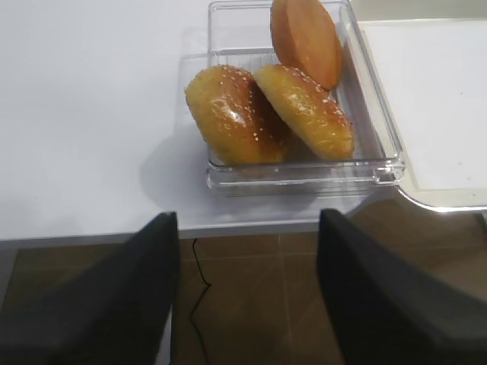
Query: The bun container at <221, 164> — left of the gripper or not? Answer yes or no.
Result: yes
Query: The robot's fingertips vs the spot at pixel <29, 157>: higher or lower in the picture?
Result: lower
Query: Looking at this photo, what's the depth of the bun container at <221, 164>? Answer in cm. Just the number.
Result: 26.3
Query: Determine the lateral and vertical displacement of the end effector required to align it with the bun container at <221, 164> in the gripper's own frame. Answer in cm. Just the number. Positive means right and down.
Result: -1.5, 2.5
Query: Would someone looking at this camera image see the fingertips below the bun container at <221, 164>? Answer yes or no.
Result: yes
